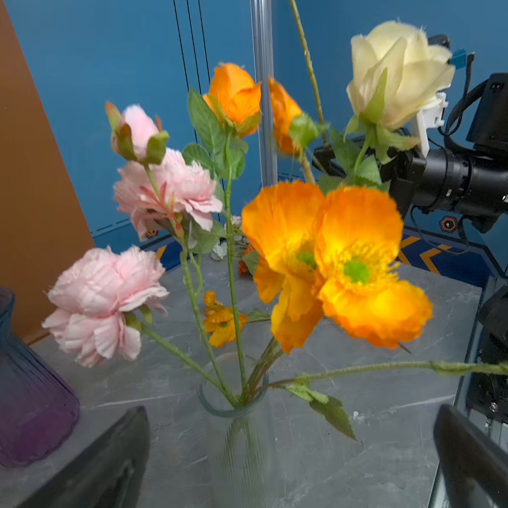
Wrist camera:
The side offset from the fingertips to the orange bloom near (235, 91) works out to 6 centimetres left.
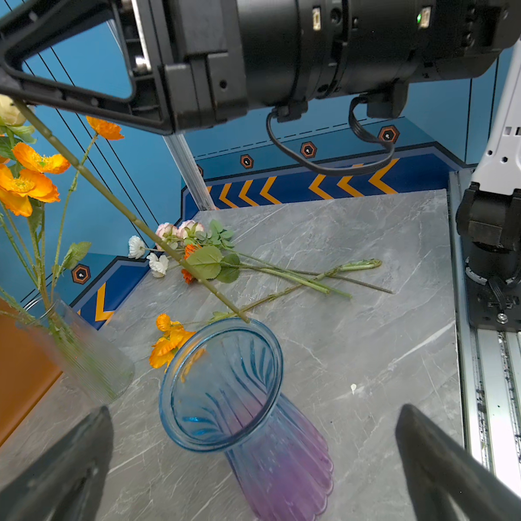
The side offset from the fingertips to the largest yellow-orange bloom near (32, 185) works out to 25 centimetres left.
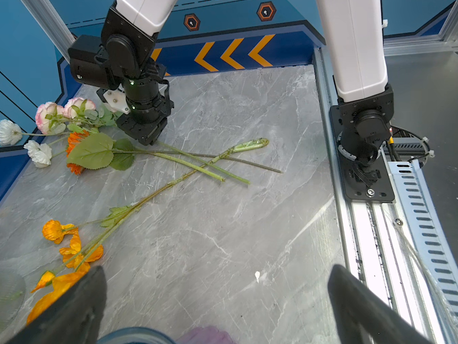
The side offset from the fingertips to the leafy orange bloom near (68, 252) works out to 25 centimetres left.
